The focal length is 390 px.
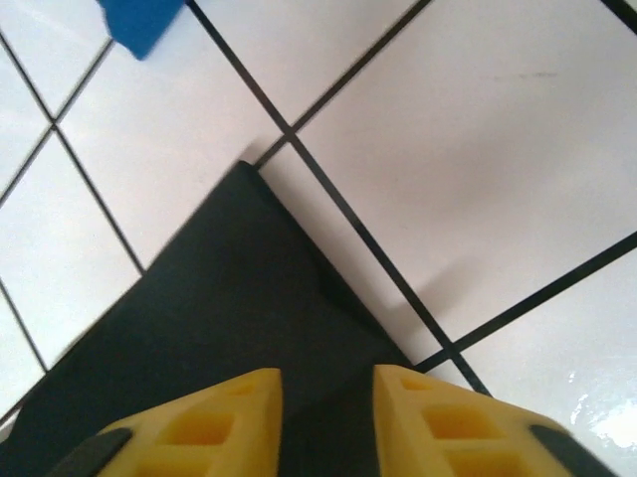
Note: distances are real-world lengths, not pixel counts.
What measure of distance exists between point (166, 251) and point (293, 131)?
82 mm

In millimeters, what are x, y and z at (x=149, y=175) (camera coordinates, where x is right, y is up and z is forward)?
(-79, 32, 183)

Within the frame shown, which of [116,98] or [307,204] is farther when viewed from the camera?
[116,98]

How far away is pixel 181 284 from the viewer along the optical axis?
178 mm

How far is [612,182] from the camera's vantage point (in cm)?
11.4

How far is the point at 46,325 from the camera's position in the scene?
0.726 ft

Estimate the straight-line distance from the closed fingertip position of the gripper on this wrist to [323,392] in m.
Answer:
0.058

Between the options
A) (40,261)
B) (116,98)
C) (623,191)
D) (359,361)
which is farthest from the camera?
(40,261)

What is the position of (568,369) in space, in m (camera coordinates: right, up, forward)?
(0.078, -0.039, 0.121)

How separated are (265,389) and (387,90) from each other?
10.8 cm

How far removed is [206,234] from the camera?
0.171 metres

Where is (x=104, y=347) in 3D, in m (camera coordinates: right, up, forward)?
(-0.110, -0.054, 0.201)

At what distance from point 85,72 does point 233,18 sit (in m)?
0.090

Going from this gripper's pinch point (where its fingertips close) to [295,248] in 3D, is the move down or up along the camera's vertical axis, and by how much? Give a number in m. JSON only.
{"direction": "up", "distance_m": 0.032}

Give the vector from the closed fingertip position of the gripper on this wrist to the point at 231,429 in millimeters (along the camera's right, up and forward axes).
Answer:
(-16, 4, -29)

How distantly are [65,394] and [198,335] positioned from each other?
4.10 inches

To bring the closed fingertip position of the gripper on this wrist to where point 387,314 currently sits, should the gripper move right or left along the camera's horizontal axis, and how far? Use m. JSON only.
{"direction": "right", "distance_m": 0.023}

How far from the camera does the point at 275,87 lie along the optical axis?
15.5 cm

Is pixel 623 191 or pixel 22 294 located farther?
pixel 22 294

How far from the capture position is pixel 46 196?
8.42 inches

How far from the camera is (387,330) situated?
0.470 feet

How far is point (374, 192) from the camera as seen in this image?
0.142 meters

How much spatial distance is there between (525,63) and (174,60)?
140mm

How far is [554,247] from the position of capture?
12.1 centimetres

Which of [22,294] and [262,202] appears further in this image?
[22,294]

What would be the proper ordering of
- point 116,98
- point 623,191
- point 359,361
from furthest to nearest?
1. point 116,98
2. point 359,361
3. point 623,191

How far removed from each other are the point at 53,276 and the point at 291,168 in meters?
0.157
